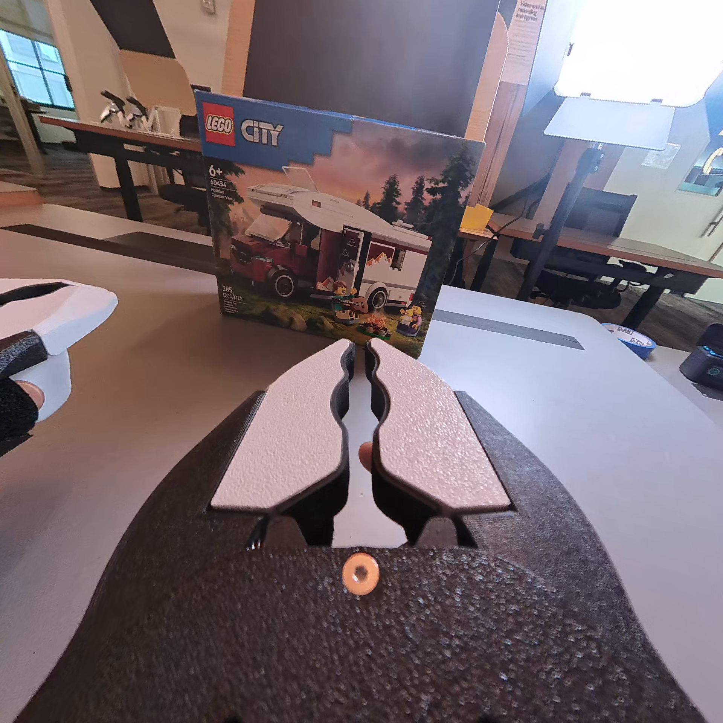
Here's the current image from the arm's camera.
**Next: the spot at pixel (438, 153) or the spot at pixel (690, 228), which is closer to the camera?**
The spot at pixel (438, 153), I think.

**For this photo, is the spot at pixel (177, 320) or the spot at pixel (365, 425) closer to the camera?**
The spot at pixel (365, 425) is closest.

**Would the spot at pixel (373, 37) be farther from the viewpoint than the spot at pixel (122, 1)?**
no

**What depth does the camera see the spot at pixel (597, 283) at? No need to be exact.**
It's roughly 76 inches from the lens.

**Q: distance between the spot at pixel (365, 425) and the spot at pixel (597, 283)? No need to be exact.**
The distance is about 91 inches.

